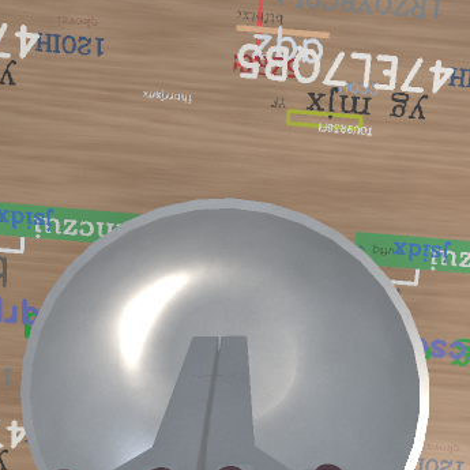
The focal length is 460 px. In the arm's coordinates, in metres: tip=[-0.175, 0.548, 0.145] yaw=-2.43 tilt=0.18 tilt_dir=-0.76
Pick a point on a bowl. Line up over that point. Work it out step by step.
Bowl: at (228, 282)
Going straight down, the gripper lands at: (234, 314)
Offset right in the image ~ -0.002 m
Offset up in the image ~ 0.013 m
Image right, in the arm's axes = (cos(yaw), sin(yaw)) = (cos(-2.43), sin(-2.43)) = (-0.757, -0.653)
Image up, in the arm's axes = (-sin(yaw), cos(yaw)) = (0.653, -0.757)
Move = offset right * image right + offset up * image up = -0.002 * (-0.757, -0.653) + 0.013 * (0.653, -0.757) = (0.010, -0.009) m
New position = tip + move = (-0.175, 0.548) + (0.010, -0.009) = (-0.165, 0.539) m
Distance to move = sqrt(0.010**2 + (-0.009)**2) = 0.013 m
Lined up before moving (within 0.02 m)? 0.013 < 0.02, so yes
